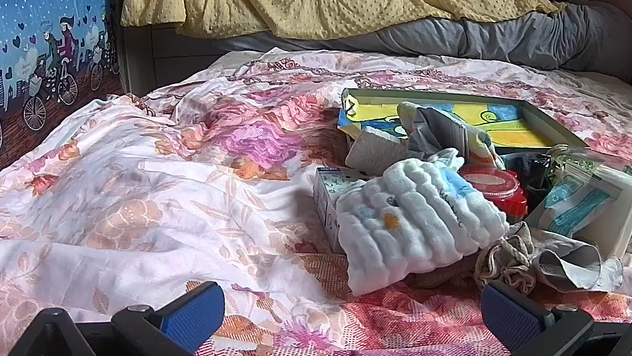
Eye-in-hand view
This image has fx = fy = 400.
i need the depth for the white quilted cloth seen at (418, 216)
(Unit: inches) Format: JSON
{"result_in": 11.0}
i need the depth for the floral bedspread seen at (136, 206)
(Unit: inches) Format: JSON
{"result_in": 10.8}
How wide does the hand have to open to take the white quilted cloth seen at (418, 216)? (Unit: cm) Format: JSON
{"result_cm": 11.2}
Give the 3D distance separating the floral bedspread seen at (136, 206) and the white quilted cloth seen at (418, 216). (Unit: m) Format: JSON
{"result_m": 0.213}
